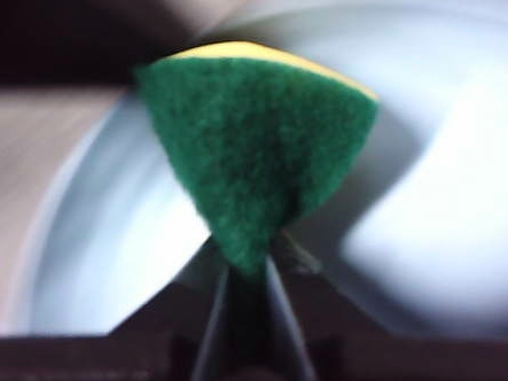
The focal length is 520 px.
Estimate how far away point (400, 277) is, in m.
0.221
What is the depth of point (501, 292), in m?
0.209
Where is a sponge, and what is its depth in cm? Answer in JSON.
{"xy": [262, 129], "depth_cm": 12.0}
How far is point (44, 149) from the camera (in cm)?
34.2
